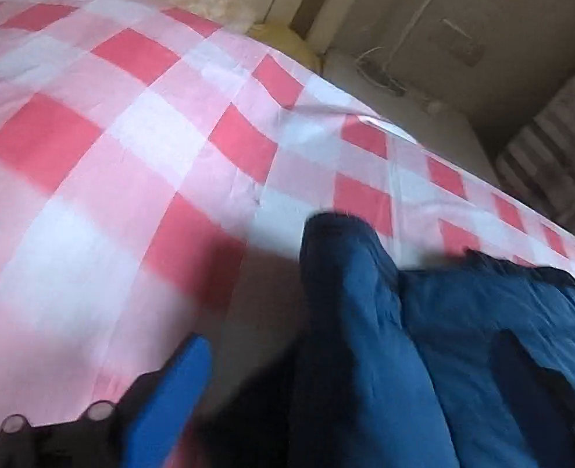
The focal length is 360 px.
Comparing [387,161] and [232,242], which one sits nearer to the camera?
[232,242]

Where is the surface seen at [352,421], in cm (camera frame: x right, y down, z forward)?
(2.2, 7.0, 12.0)

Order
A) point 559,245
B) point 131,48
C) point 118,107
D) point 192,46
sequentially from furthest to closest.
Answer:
point 559,245 > point 192,46 > point 131,48 > point 118,107

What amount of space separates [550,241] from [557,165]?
548mm

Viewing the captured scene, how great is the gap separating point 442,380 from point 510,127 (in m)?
1.243

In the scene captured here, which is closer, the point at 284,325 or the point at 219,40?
the point at 284,325

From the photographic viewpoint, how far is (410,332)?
0.197m

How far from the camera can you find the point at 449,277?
22.4 cm

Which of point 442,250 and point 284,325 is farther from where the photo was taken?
point 442,250

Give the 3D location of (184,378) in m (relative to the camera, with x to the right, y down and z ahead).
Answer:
(-0.031, 0.041, 0.096)

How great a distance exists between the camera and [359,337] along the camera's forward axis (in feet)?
0.474

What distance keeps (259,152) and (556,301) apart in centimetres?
27.0

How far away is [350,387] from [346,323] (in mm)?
29

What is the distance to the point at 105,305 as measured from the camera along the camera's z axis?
148 mm

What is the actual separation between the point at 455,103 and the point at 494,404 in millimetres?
1142

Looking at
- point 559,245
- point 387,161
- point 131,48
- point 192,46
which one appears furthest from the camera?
point 559,245

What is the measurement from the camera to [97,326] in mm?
141

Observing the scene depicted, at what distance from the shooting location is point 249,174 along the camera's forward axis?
0.272 m

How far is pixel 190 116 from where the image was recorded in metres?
0.246

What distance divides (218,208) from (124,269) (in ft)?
0.277

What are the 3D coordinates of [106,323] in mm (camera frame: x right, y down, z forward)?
(-83, 39, 145)

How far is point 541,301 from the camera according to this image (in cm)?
22.2

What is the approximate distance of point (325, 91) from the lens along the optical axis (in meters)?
0.401
